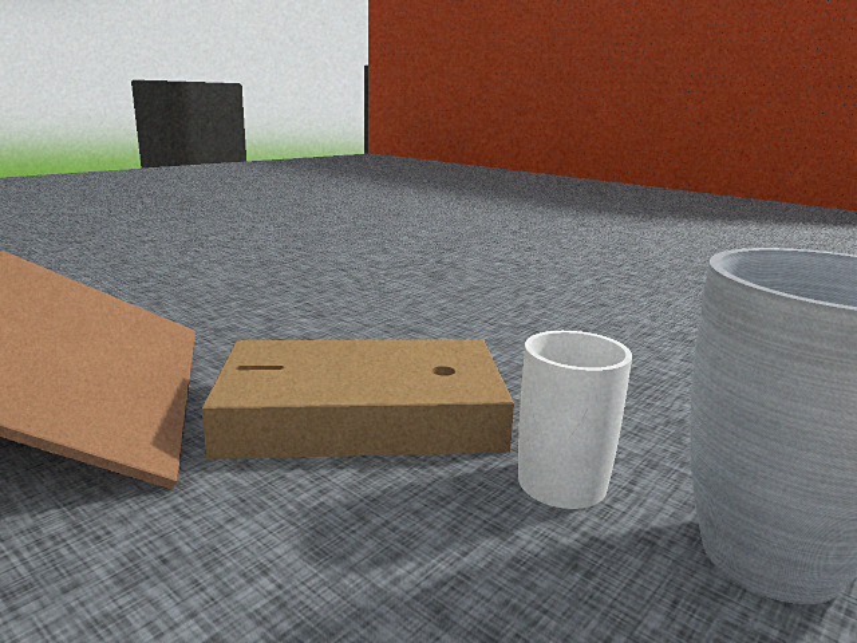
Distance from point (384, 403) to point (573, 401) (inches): 3
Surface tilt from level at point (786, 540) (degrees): 77
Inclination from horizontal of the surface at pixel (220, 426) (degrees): 90
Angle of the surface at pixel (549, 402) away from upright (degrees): 0
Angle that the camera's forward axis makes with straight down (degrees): 70
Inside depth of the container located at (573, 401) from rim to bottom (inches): 2
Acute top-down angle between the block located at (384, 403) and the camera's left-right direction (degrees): 5
